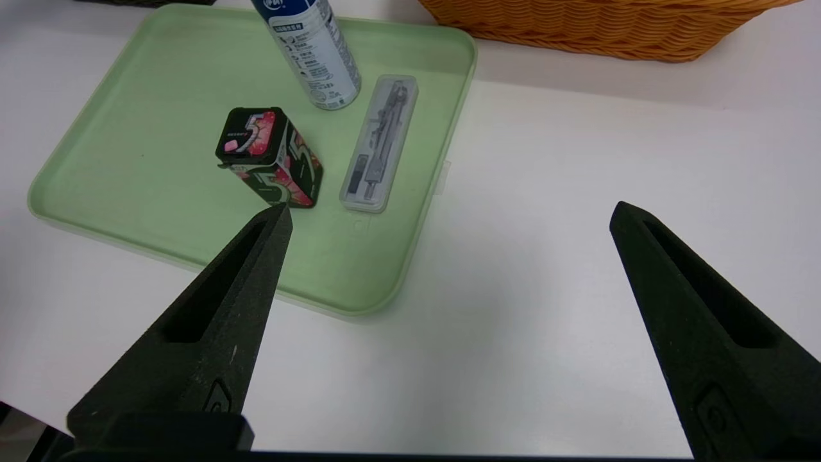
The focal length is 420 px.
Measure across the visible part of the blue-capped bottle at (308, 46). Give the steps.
True span ≈ 4.6 cm
Edges: (287, 60), (339, 29)
Span in the image = √((339 − 287)² + (60 − 29)²) = 61 px
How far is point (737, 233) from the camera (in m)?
0.27
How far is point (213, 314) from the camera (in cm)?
8.6
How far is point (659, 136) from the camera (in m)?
0.31
